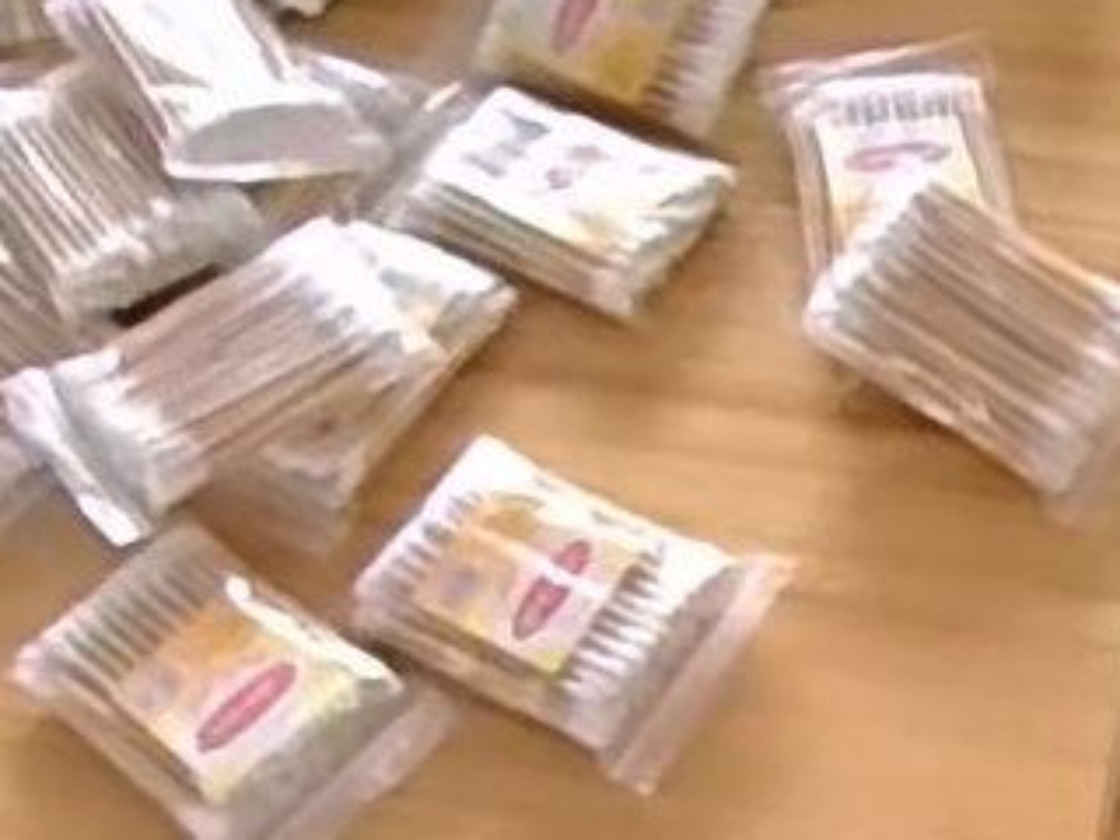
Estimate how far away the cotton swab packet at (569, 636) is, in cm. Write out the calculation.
Edge pixels: (391, 536), (705, 714)
True size ≈ 8.6 cm
Apparent size = √((705 − 391)² + (714 − 536)²) = 361 px
Focal length ≈ 2330 px
Depth = focal length × true size ÷ apparent size = 2330 × 8.6 ÷ 361 = 55.5 cm
